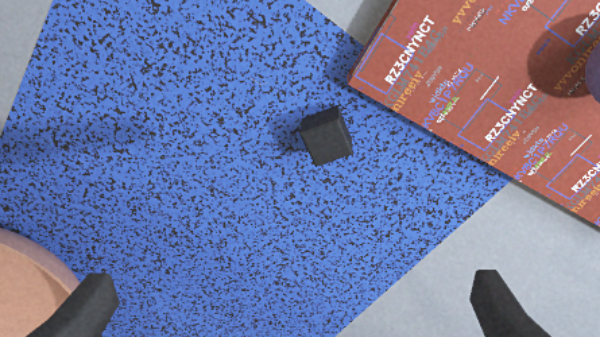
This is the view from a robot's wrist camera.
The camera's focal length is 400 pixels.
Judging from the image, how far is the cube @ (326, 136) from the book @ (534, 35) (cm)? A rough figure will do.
12 cm.
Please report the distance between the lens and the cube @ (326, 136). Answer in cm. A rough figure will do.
22 cm.
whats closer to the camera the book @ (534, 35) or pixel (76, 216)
The book @ (534, 35).
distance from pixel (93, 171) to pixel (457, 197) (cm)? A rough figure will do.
24 cm.
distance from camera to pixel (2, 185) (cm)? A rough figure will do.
28 cm.
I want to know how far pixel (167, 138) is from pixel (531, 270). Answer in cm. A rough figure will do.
28 cm.
